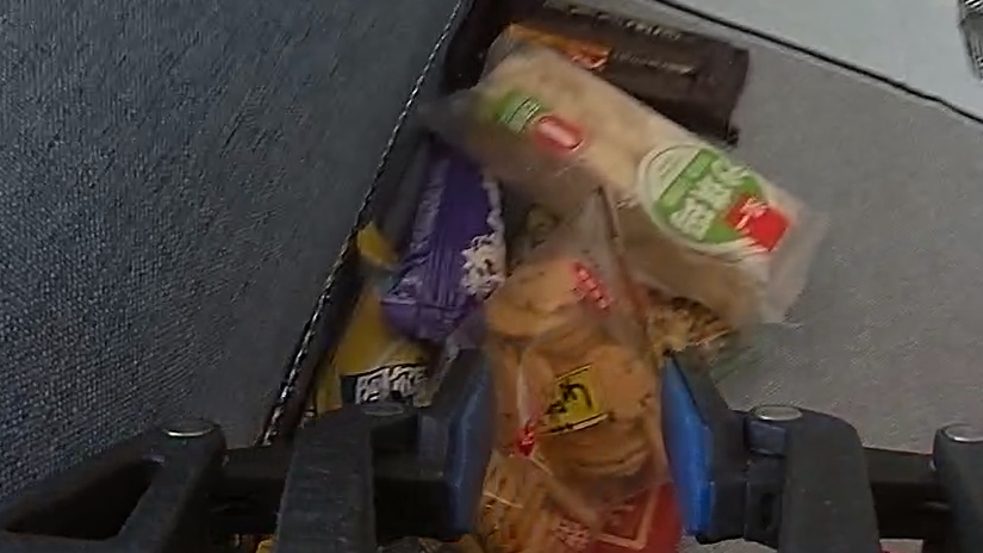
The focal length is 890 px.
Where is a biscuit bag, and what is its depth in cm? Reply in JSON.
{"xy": [717, 235], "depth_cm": 24.9}
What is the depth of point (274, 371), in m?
0.20
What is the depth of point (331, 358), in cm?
24.1
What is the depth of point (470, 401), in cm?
11.2
